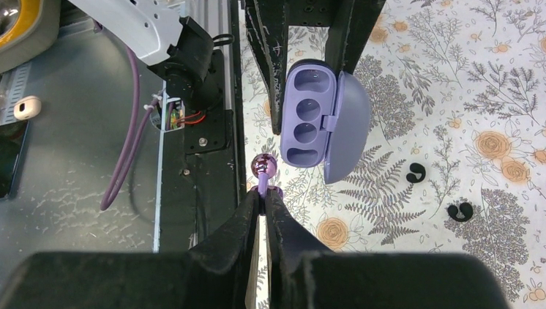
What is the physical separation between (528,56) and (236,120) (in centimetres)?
43.4

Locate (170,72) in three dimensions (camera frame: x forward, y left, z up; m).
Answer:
(0.419, 0.137, 0.109)

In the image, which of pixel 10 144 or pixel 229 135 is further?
pixel 10 144

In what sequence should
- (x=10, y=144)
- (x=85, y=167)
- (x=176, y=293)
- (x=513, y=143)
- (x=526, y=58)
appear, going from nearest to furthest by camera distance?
(x=176, y=293) → (x=513, y=143) → (x=526, y=58) → (x=85, y=167) → (x=10, y=144)

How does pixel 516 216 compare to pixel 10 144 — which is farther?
pixel 10 144

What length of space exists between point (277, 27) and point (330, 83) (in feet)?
0.132

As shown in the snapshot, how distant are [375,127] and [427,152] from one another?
0.077 metres

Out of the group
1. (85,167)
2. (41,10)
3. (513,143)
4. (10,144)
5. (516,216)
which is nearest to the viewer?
(516,216)

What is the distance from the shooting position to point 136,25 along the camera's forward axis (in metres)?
0.359

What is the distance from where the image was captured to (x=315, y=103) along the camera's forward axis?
17.5cm

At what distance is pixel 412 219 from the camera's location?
403mm

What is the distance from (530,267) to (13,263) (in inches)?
28.76

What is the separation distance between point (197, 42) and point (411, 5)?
361 millimetres

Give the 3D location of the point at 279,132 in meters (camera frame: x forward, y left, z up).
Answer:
(0.196, -0.004, 0.014)

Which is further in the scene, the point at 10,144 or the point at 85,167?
the point at 10,144

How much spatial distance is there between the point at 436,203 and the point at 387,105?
155mm

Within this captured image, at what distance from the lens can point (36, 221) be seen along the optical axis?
522mm

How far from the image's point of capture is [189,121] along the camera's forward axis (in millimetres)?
522

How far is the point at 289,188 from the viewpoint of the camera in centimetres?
45.3

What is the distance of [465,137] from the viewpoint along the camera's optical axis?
42.9 centimetres

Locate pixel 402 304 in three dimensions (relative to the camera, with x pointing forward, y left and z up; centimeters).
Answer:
(3.0, -1.2, -1.4)

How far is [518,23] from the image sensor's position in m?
0.478

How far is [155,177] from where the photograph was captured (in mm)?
506
